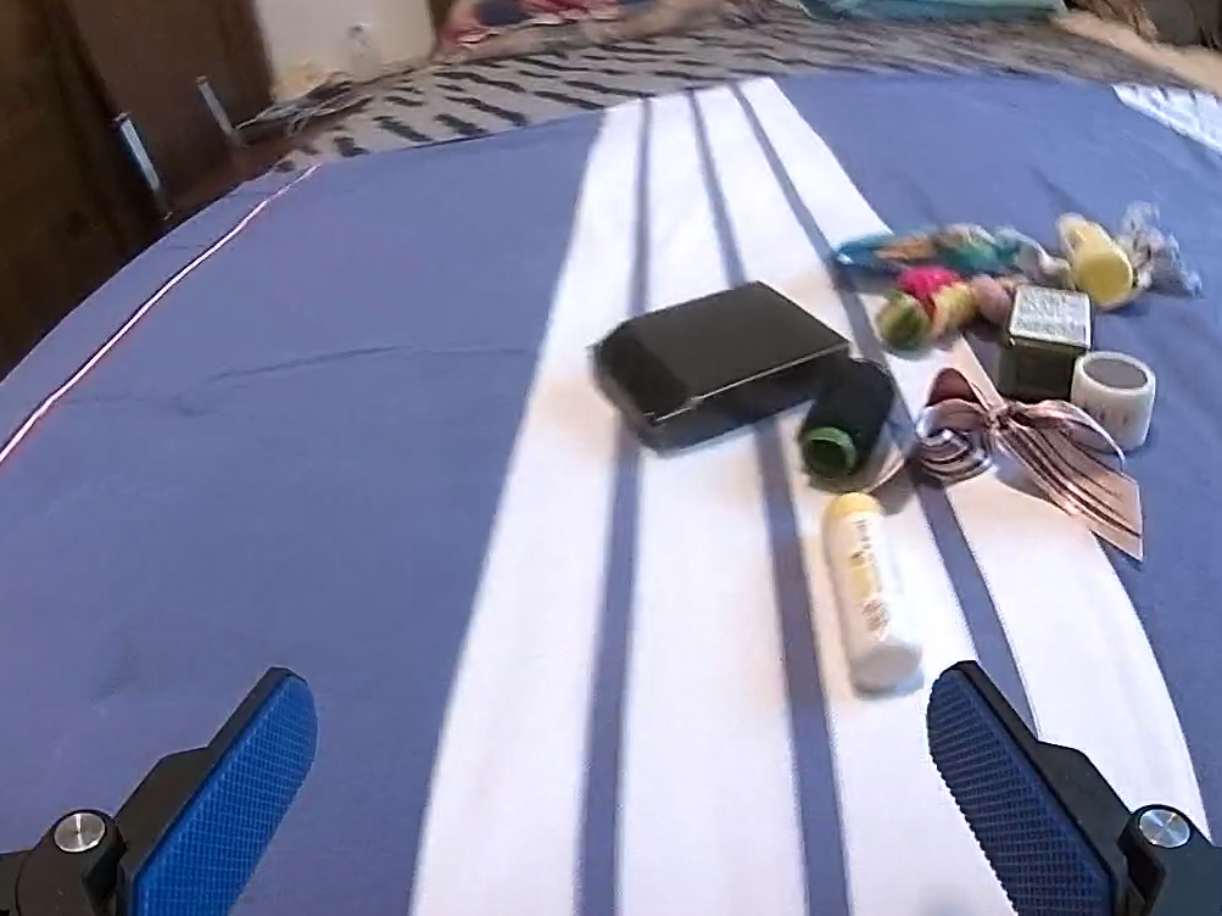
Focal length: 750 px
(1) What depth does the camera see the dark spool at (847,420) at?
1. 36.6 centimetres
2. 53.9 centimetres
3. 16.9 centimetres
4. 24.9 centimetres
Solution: 4
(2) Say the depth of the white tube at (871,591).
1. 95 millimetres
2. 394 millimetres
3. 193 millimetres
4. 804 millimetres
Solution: 3
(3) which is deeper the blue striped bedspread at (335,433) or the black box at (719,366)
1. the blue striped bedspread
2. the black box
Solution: 1
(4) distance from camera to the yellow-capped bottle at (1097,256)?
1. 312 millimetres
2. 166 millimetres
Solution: 1
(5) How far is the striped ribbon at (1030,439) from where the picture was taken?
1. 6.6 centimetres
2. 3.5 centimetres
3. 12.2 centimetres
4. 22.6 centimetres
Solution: 4
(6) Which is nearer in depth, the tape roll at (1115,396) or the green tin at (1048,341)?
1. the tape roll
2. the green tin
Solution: 1
